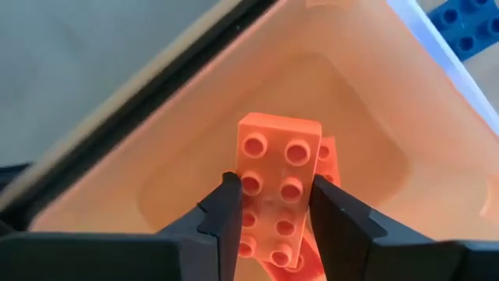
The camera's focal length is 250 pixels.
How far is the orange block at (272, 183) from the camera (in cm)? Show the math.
Actual span ≈ 6.5 cm
Edge pixels: (261, 263), (282, 117)
Apparent span = √((282 − 261)² + (263 − 117)²) = 148 px
Distance from the camera = focal length × actual span / apparent span = 250 × 6.5 / 148 = 11.0 cm
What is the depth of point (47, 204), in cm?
17.6
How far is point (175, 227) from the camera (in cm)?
6.3
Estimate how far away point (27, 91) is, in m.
0.190
